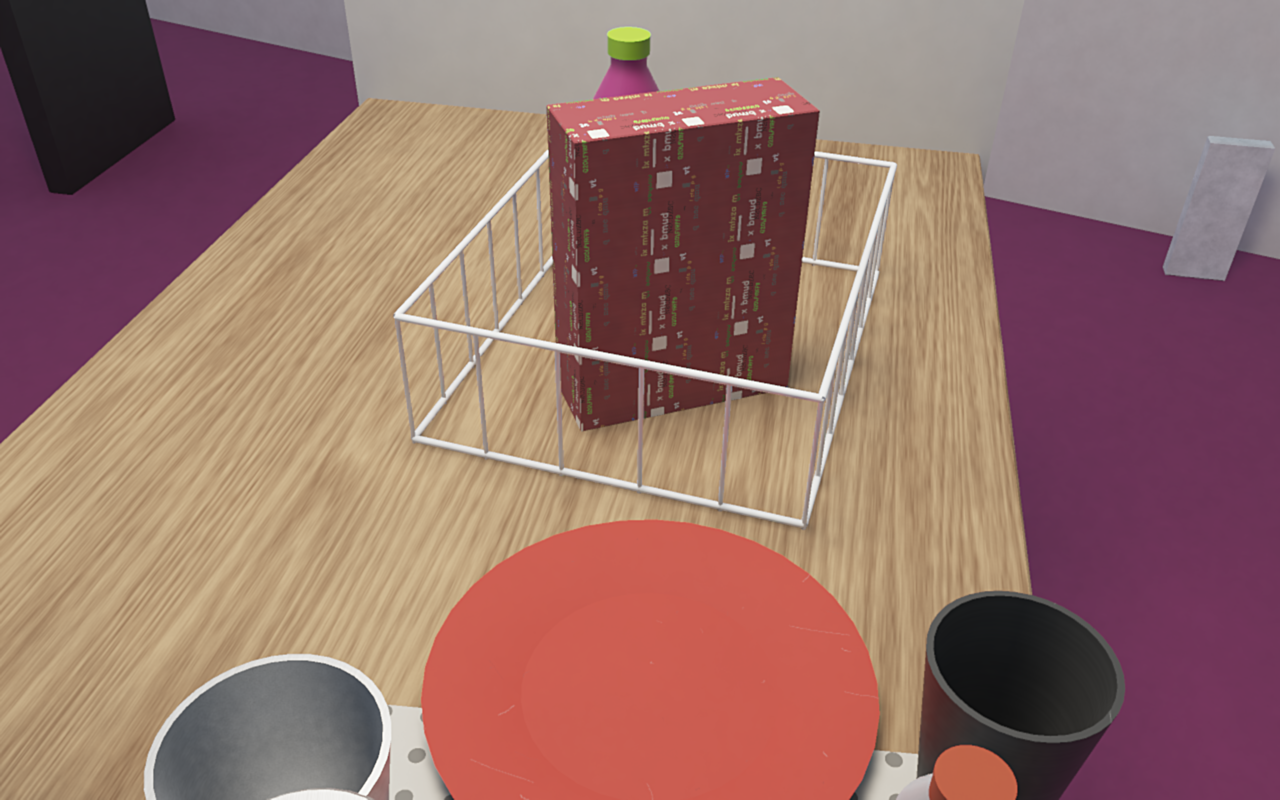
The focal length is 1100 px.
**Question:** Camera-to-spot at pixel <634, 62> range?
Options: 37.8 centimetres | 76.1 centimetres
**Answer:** 76.1 centimetres

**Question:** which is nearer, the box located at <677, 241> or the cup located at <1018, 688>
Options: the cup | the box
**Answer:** the cup

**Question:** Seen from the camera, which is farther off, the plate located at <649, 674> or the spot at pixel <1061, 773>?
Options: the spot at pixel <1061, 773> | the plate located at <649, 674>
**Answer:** the plate located at <649, 674>

